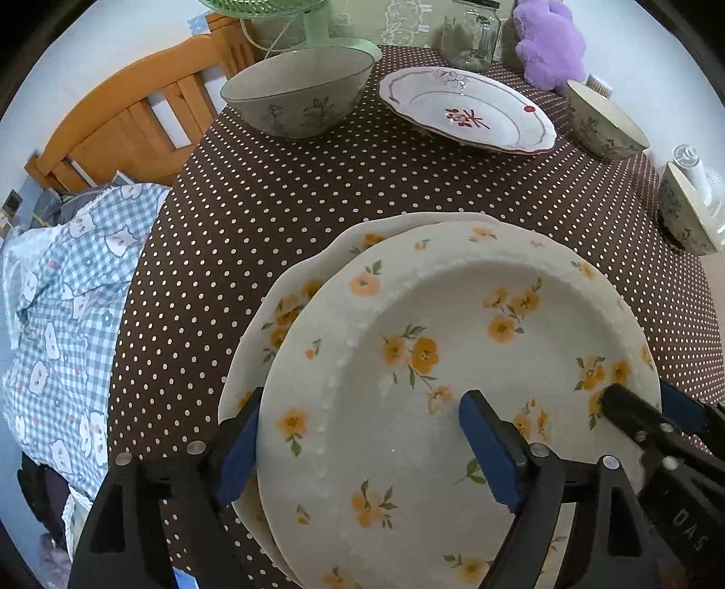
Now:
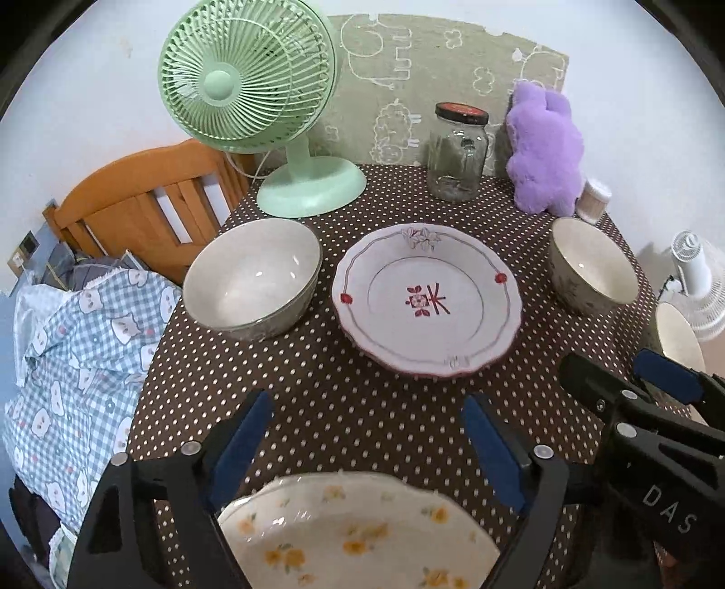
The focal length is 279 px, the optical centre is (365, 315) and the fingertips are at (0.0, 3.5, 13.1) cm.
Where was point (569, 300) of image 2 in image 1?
[591, 140]
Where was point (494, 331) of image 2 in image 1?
[534, 140]
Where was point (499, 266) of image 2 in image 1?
[526, 101]
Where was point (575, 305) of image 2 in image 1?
[596, 146]
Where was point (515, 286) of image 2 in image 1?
[544, 115]
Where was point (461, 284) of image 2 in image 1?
[494, 113]
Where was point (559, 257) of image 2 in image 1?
[578, 101]
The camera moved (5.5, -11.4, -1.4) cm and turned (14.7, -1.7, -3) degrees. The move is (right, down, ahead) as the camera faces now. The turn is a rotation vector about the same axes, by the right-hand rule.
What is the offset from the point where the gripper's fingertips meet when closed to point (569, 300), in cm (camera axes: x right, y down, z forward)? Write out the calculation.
Same point in image 1: (591, 140)
Lens distortion: too large to triangulate
Estimated depth ≈ 22.9 cm
Right of the camera ≈ 20.8 cm
Down from the camera ≈ -1.6 cm
From the fingertips = (right, down, depth) - fingertips = (20.8, -1.6, 22.9) - (0.0, 3.5, 13.1) = (20.8, -5.1, 9.8) cm
Would the fingertips close on that exact spot? no
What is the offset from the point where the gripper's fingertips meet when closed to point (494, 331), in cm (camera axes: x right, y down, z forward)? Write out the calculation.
Same point in image 1: (534, 140)
Lens distortion: too large to triangulate
Estimated depth ≈ 21.9 cm
Right of the camera ≈ 10.9 cm
Down from the camera ≈ 1.3 cm
From the fingertips = (right, down, depth) - fingertips = (10.9, 1.3, 21.9) - (0.0, 3.5, 13.1) = (10.9, -2.2, 8.8) cm
Would the fingertips close on that exact spot? no
